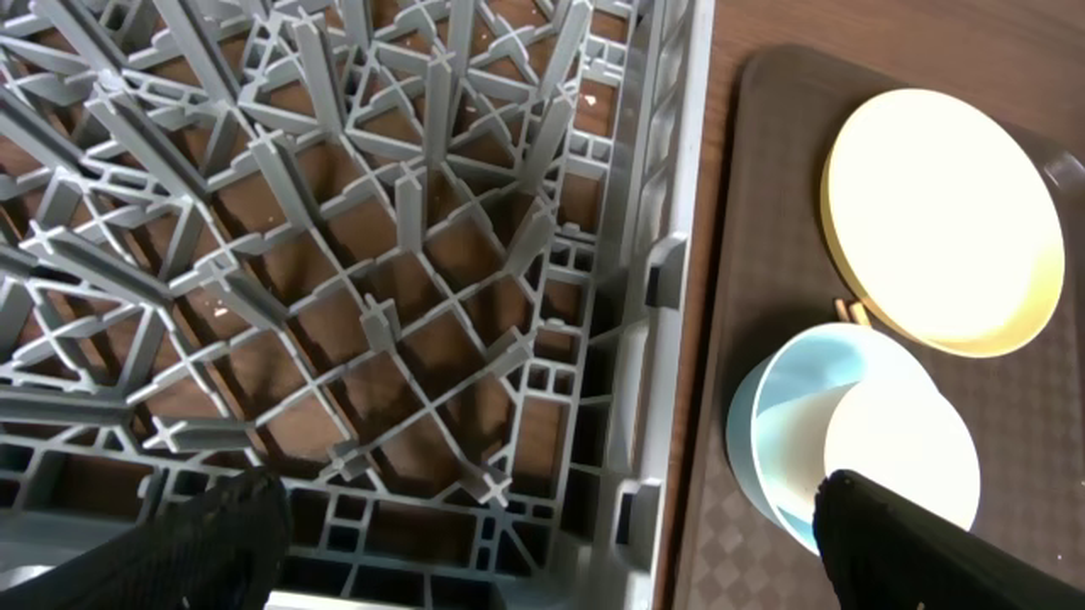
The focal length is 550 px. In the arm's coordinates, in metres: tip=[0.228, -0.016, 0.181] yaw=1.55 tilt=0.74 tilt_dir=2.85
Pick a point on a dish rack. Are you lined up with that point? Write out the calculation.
Dish rack: at (344, 261)
Going straight down, the gripper lands at: (453, 465)
Gap right in the image: about -0.060 m
Gap up in the image: about 0.101 m
Image right, in the arm's axes = (cos(yaw), sin(yaw)) = (cos(1.55), sin(1.55)) = (0.021, 1.000)
Image up, in the arm's axes = (-sin(yaw), cos(yaw)) = (-1.000, 0.021)
Move = gap right * image right + gap up * image up = -0.060 * (0.021, 1.000) + 0.101 * (-1.000, 0.021) = (-0.102, -0.058) m
Goal = tip + move = (0.228, -0.016) + (-0.102, -0.058) = (0.126, -0.074) m
Length of the move = sqrt((-0.102)^2 + (-0.058)^2) = 0.117 m
Lined up (within 0.02 m)? 0.117 >= 0.02, so no
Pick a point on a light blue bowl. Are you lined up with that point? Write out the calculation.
Light blue bowl: at (838, 354)
Going straight down, the gripper lands at: (453, 465)
Gap right in the image: about 0.205 m
Gap up in the image: about 0.059 m
Image right, in the arm's axes = (cos(yaw), sin(yaw)) = (cos(1.55), sin(1.55)) = (0.021, 1.000)
Image up, in the arm's axes = (-sin(yaw), cos(yaw)) = (-1.000, 0.021)
Move = gap right * image right + gap up * image up = 0.205 * (0.021, 1.000) + 0.059 * (-1.000, 0.021) = (-0.055, 0.206) m
Goal = tip + move = (0.228, -0.016) + (-0.055, 0.206) = (0.173, 0.190) m
Length of the move = sqrt((-0.055)^2 + 0.206^2) = 0.213 m
Lined up (within 0.02 m)? 0.213 >= 0.02, so no
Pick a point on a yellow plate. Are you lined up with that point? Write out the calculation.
Yellow plate: at (940, 221)
Going straight down, the gripper lands at: (453, 465)
Gap right in the image: about 0.323 m
Gap up in the image: about 0.161 m
Image right, in the arm's axes = (cos(yaw), sin(yaw)) = (cos(1.55), sin(1.55)) = (0.021, 1.000)
Image up, in the arm's axes = (-sin(yaw), cos(yaw)) = (-1.000, 0.021)
Move = gap right * image right + gap up * image up = 0.323 * (0.021, 1.000) + 0.161 * (-1.000, 0.021) = (-0.154, 0.326) m
Goal = tip + move = (0.228, -0.016) + (-0.154, 0.326) = (0.074, 0.310) m
Length of the move = sqrt((-0.154)^2 + 0.326^2) = 0.361 m
Lined up (within 0.02 m)? 0.361 >= 0.02, so no
